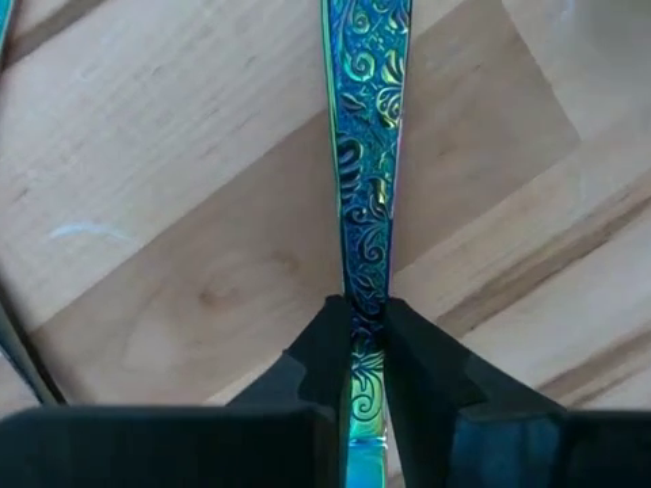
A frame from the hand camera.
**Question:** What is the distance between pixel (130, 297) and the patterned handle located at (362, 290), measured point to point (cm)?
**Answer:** About 6.2 centimetres.

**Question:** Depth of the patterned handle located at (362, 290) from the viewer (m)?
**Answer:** About 0.108 metres.

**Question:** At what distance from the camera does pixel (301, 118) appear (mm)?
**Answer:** About 107 millimetres.

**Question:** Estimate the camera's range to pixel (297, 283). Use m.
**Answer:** About 0.118 metres.

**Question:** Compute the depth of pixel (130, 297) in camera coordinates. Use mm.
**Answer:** About 118 millimetres.

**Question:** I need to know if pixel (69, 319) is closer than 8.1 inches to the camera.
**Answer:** Yep.

